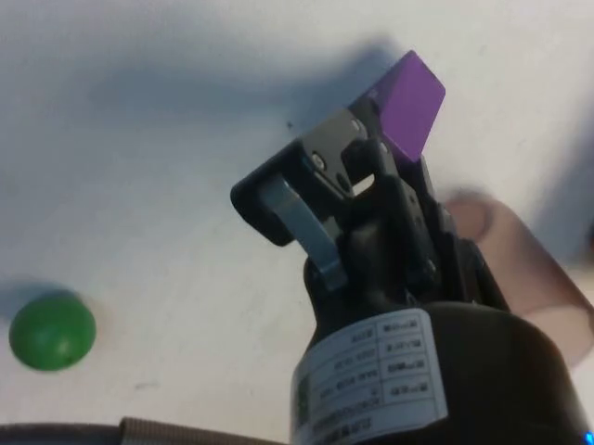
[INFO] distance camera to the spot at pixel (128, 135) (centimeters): 27
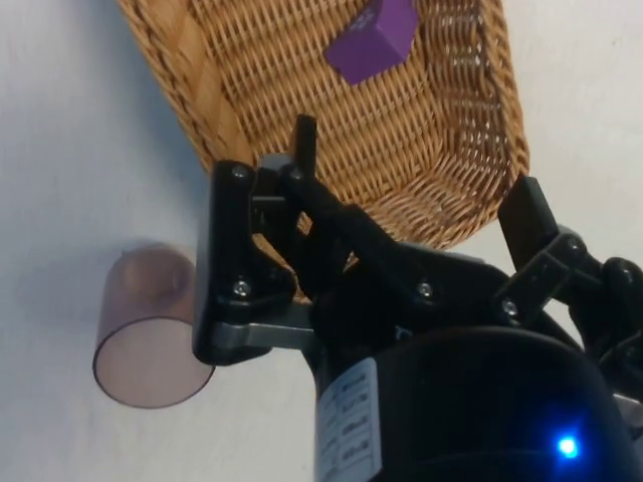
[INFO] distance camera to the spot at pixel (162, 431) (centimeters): 51
